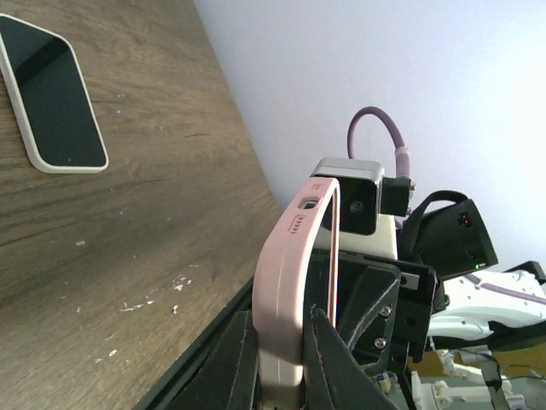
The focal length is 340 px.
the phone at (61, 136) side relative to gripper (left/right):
left
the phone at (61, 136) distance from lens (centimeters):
31.3
